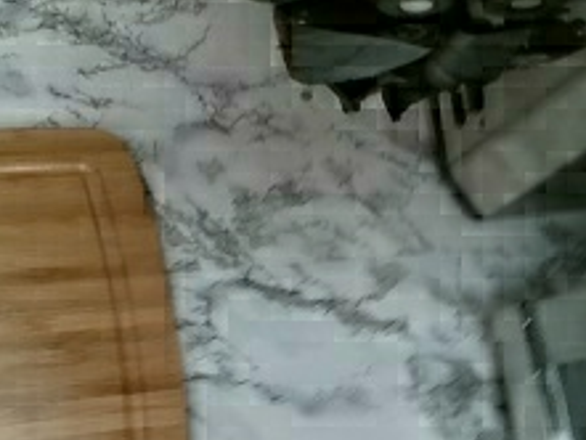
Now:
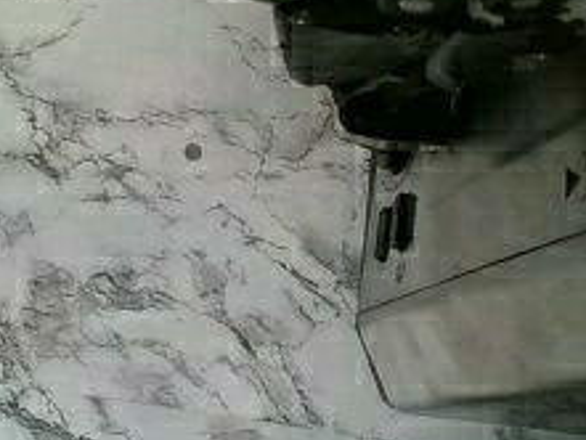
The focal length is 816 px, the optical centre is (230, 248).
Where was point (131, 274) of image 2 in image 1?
[291, 183]
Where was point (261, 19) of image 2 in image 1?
hidden
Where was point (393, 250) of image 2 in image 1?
[469, 118]
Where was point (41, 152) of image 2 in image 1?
[212, 118]
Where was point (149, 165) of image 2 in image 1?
[282, 110]
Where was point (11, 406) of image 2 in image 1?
[244, 281]
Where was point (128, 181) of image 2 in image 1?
[272, 124]
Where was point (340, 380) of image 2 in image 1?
[437, 219]
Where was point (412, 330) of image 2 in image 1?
[497, 157]
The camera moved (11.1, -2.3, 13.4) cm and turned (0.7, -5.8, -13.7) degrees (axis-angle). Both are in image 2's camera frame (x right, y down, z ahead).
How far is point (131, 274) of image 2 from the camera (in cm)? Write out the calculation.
Match in image 1: (291, 183)
Lens distortion: small
With the camera's turn undone = (291, 183) rotated by (-0.7, 5.8, 13.7) degrees = (387, 219)
Shift in x = 387 - 131 = 256 px
Pixels from centre = 387 - 230 = 157 px
Depth = (focal length · move right - pixels from centre · move ahead) / shift = (816 · 11.1 - 157 · 13.4) / 256 = (9057.6 - 2103.8) / 256 = 6953.8 / 256 = 27.2 cm
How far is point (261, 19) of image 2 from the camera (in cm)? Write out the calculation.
Match in image 1: hidden, so can't triangulate
Depth ≈ 29.1 cm
